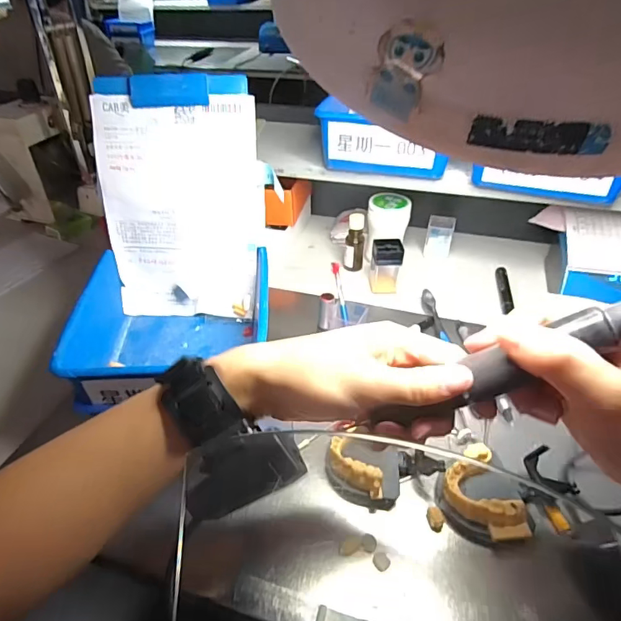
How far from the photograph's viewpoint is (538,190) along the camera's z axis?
49.1 cm

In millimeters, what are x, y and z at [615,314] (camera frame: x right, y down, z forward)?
(147, 3, 230)

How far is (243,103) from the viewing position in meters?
0.431

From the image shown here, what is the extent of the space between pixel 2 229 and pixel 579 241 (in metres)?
0.822

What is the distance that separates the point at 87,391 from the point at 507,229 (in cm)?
61.2

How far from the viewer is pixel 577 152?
161 millimetres

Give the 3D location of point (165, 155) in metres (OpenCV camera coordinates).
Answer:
(-0.139, -0.146, 0.437)

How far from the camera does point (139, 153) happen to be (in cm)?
43.3

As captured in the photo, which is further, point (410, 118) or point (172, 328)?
point (172, 328)

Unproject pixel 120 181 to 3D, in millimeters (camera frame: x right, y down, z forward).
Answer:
(-183, -122, 436)

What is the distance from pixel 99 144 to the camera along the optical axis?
0.424m

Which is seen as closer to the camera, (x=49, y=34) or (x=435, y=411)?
(x=435, y=411)

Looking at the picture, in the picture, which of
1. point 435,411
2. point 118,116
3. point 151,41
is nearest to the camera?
point 435,411

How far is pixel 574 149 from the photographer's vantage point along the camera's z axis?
0.525ft

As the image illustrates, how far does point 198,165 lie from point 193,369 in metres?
0.257

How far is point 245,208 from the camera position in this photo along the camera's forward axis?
0.457 metres

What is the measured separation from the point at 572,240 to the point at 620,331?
34.3 cm

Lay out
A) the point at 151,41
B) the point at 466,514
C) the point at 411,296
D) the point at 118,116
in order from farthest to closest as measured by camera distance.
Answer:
1. the point at 151,41
2. the point at 411,296
3. the point at 118,116
4. the point at 466,514

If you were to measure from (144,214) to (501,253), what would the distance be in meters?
0.486

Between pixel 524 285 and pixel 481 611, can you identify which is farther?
pixel 524 285

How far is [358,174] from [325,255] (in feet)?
0.485

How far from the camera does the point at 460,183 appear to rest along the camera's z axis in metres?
0.518

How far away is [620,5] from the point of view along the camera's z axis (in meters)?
0.169
